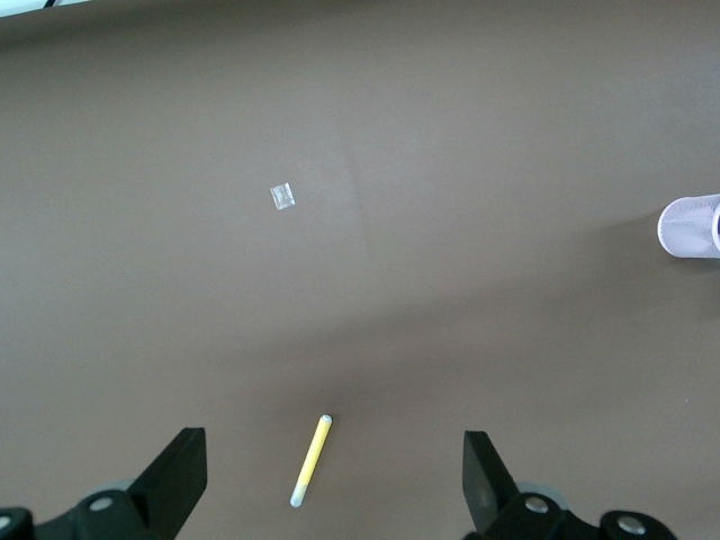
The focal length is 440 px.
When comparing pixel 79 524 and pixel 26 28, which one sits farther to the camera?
pixel 26 28

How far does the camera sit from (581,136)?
0.564 metres

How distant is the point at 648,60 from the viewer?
55.7 centimetres

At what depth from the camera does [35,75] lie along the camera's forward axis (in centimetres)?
53.5

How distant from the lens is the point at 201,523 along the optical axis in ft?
1.951

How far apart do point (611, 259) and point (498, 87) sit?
27.2cm

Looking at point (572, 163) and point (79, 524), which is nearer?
point (79, 524)

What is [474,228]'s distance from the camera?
22.45 inches

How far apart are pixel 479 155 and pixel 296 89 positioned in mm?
248

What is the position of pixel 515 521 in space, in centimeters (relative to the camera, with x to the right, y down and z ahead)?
(3.4, 5.6, 9.8)

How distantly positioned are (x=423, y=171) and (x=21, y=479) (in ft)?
2.207

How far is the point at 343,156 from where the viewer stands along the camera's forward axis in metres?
0.556

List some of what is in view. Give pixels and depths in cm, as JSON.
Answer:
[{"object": "small pale scrap", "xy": [282, 197], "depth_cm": 55.8}, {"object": "yellow pen", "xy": [312, 459], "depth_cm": 58.2}]

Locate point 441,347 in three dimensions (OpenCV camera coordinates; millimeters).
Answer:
(104, 96, 583)

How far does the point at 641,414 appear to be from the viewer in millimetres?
602

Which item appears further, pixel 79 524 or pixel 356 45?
pixel 356 45

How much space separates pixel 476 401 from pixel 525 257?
20.5 centimetres

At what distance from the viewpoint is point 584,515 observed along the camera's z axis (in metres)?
0.613
